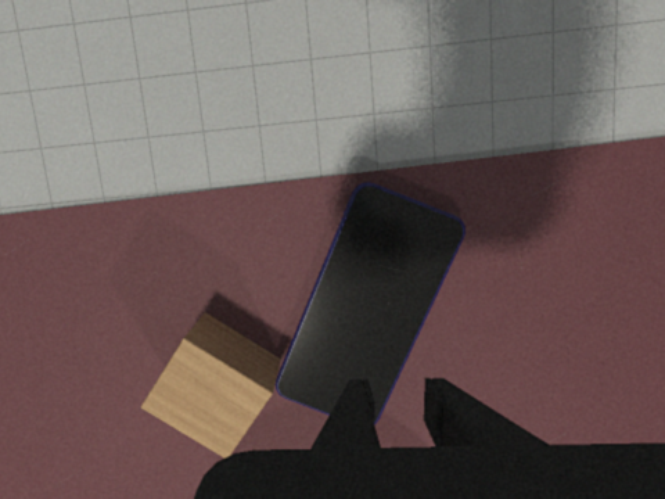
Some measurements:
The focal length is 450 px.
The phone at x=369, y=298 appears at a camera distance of twenty-six centimetres.
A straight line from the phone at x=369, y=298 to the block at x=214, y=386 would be ten centimetres long.
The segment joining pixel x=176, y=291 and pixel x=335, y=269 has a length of ten centimetres.
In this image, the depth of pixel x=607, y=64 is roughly twenty-five centimetres.
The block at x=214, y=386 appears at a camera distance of twenty-three centimetres.
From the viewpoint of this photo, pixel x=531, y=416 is twenty-nine centimetres away.
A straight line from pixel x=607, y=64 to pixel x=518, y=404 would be twenty centimetres long.
